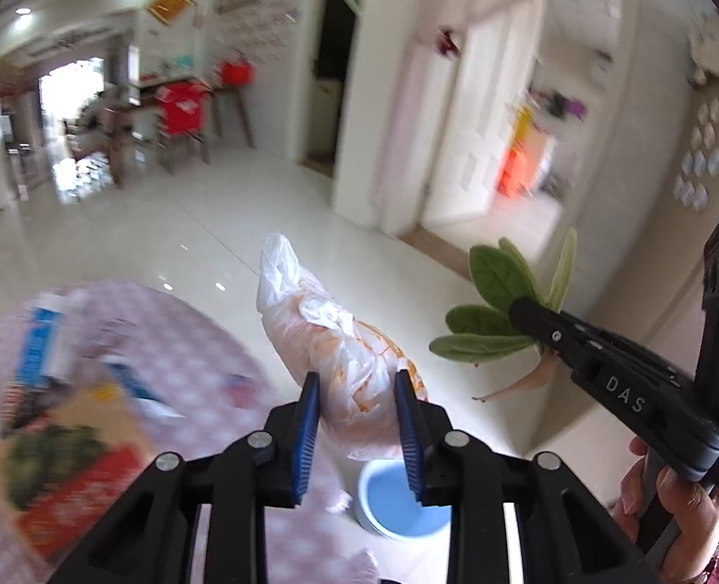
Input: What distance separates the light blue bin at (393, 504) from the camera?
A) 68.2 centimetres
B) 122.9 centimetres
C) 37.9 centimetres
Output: A)
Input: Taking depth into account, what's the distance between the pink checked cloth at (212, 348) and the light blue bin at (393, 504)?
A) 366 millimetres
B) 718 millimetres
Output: B)
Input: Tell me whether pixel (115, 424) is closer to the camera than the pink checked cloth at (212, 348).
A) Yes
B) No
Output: A)
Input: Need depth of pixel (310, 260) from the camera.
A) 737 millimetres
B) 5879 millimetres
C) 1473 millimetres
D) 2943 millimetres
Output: C)
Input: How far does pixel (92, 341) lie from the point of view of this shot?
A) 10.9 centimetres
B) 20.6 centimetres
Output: B)
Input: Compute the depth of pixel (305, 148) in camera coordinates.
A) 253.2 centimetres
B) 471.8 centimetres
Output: A)
